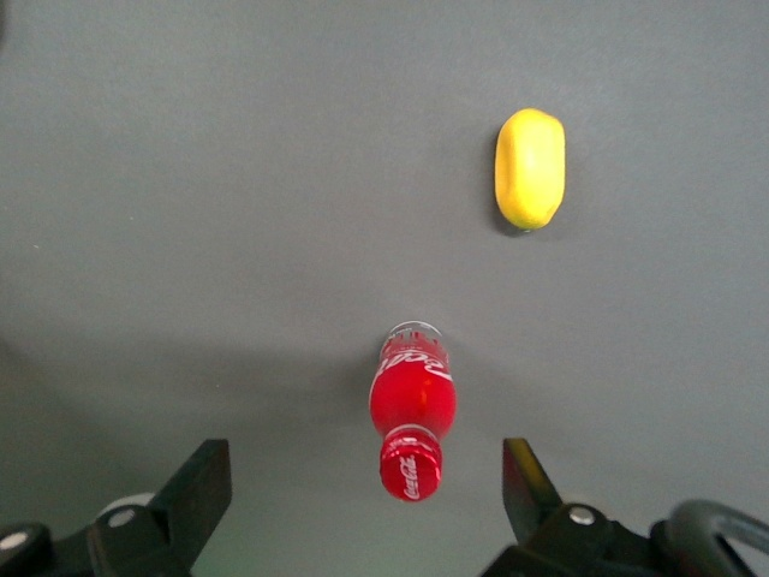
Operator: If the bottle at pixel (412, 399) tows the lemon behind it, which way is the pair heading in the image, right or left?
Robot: left
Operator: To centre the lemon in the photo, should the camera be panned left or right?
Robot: right
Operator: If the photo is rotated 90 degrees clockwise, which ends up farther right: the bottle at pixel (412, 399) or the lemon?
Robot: the lemon
